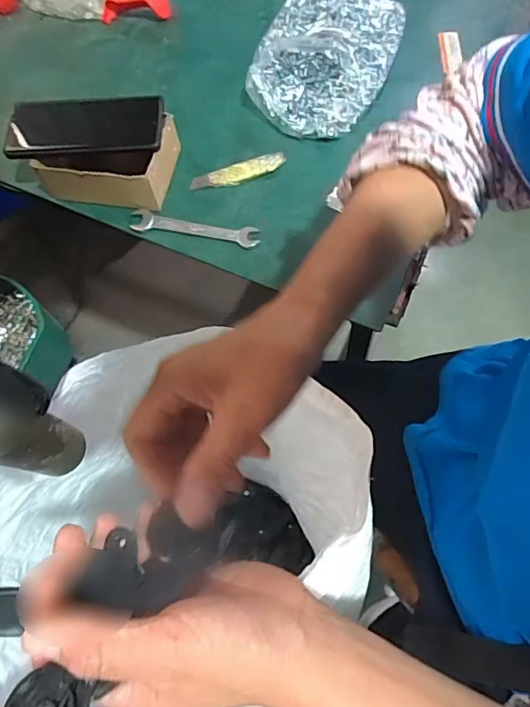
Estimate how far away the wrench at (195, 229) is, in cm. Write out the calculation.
Edges: (129, 220), (259, 239)
Real span across the line of sight: about 13.8 cm
Span in the image = sqrt((259 - 129)^2 + (239 - 220)^2) = 131 px
Focal length: about 490 px
Depth = focal length * real span / span in the image = 490 * 13.8 / 131 = 51.6 cm
